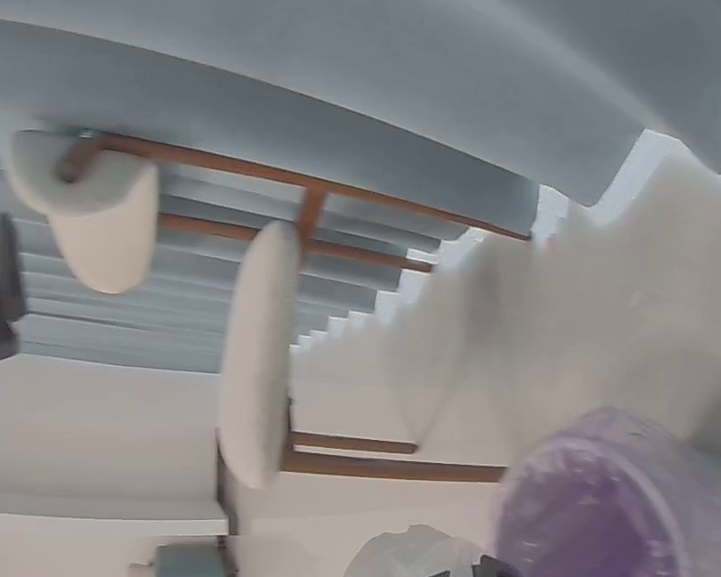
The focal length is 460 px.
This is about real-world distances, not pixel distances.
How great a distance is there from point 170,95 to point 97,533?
355.9cm

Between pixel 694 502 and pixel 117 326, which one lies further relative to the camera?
pixel 117 326

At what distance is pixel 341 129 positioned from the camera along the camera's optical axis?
62.5cm

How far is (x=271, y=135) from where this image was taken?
60.1 cm

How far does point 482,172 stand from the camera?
2.322 feet

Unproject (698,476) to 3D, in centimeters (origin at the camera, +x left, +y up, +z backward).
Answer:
(-24.8, -13.9, -26.5)

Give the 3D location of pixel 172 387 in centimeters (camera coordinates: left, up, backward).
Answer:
(152.2, -75.1, -362.7)

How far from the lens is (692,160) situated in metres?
0.500

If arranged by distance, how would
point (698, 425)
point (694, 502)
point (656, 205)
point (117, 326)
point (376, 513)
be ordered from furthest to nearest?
point (117, 326) > point (376, 513) > point (656, 205) > point (698, 425) > point (694, 502)

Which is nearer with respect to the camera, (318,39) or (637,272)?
(318,39)

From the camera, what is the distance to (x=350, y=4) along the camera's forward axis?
0.424 meters

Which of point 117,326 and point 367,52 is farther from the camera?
point 117,326

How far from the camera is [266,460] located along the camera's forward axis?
0.539 meters

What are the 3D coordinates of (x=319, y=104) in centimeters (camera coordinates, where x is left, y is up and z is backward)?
(6.0, 24.2, -60.9)

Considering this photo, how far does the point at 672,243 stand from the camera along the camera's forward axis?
514 mm

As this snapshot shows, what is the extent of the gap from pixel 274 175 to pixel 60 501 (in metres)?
3.690

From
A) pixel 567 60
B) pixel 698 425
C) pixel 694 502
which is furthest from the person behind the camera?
pixel 698 425

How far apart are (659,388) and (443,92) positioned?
449 millimetres

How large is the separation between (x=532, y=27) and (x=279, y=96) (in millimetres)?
362

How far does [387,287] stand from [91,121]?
30.28 inches

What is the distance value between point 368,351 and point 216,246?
0.591 metres

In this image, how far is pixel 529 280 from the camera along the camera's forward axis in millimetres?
775

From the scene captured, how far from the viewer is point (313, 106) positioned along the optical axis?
60.7 cm
